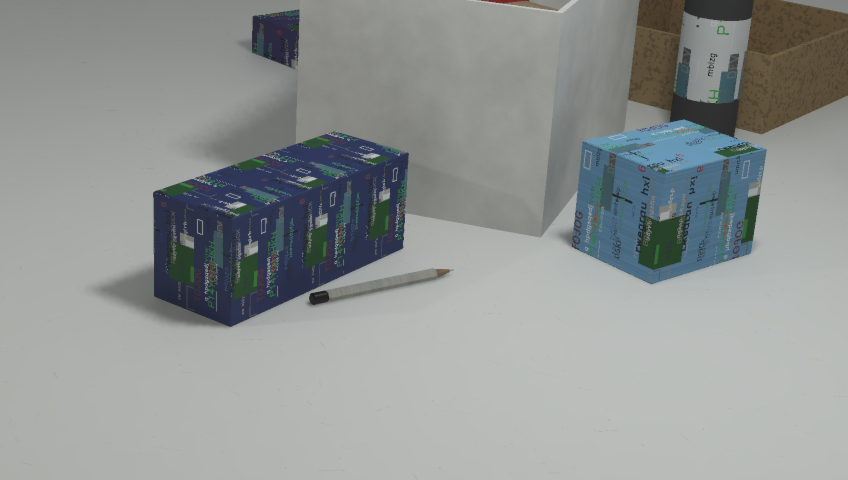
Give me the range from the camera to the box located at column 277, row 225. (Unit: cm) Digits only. 93.6
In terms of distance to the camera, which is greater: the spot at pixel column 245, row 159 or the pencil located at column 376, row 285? spot at pixel column 245, row 159
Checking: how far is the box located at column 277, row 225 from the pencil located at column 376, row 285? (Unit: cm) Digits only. 8.8
